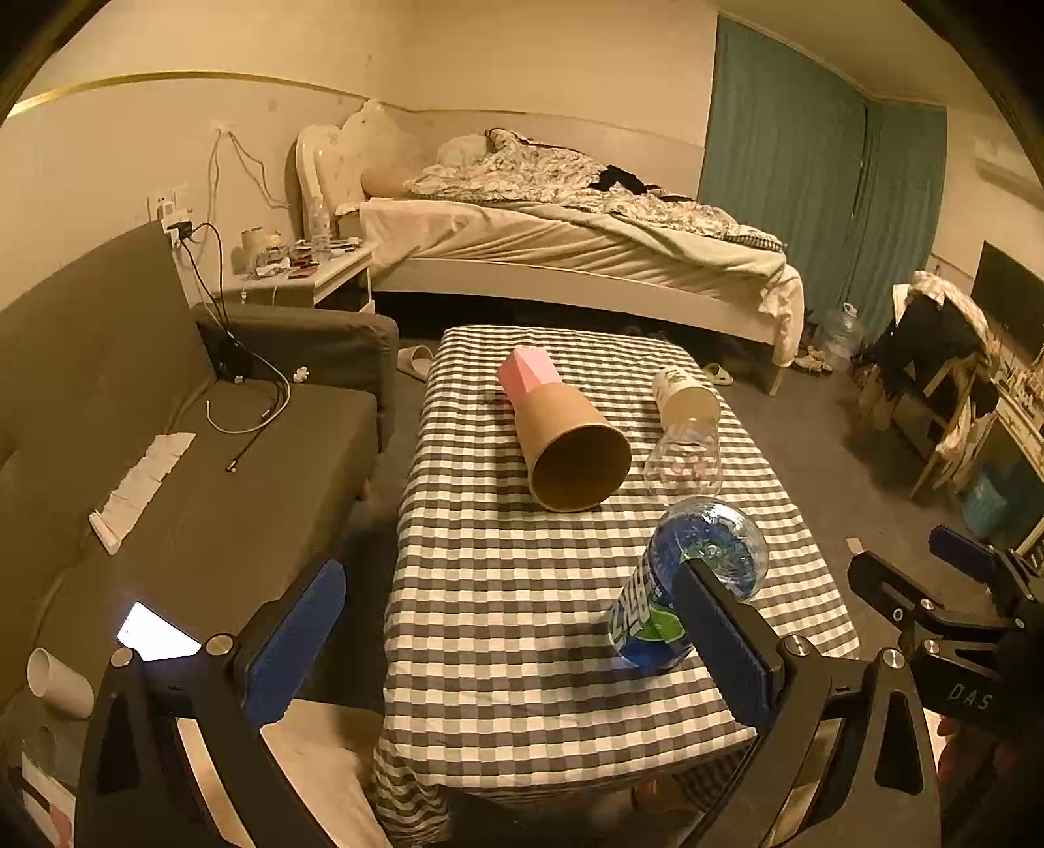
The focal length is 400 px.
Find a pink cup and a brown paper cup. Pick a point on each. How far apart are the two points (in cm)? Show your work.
Pink cup: pixel (529, 376), depth ≈ 39.8 cm
Brown paper cup: pixel (575, 451), depth ≈ 36.6 cm
Offset across the image ≈ 8.5 cm
Depth offset = 39.8 − 36.6 = 3.2 cm
Distance = √(offset across the image² + depth offset²) = √(8.5² + 3.2²) = 9.1 cm
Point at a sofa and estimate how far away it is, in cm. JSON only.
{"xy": [196, 496], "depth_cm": 54.1}
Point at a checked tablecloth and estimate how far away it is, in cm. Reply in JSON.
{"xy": [522, 588], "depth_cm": 27.8}
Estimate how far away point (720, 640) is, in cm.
8.0
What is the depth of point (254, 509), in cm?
55.0
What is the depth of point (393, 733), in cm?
19.1
